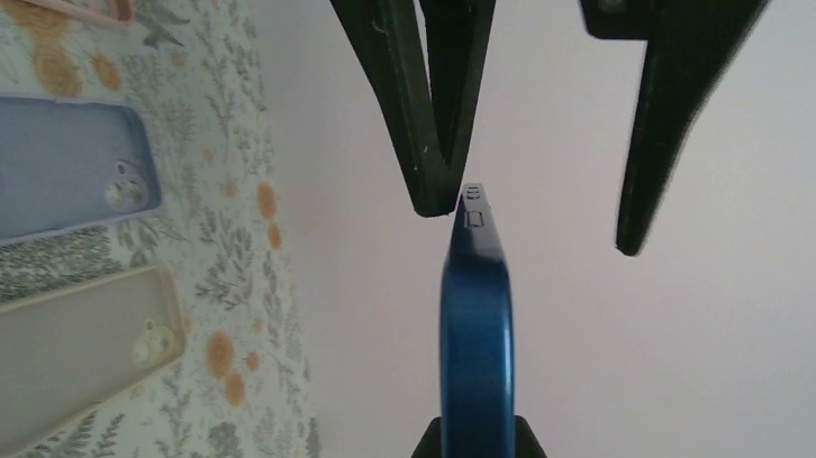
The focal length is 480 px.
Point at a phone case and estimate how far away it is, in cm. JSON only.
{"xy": [89, 336], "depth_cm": 29.8}
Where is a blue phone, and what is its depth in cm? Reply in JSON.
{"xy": [477, 356], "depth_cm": 6.2}
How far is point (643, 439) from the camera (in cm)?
58.7
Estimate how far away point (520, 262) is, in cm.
55.3
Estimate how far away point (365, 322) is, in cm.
58.6
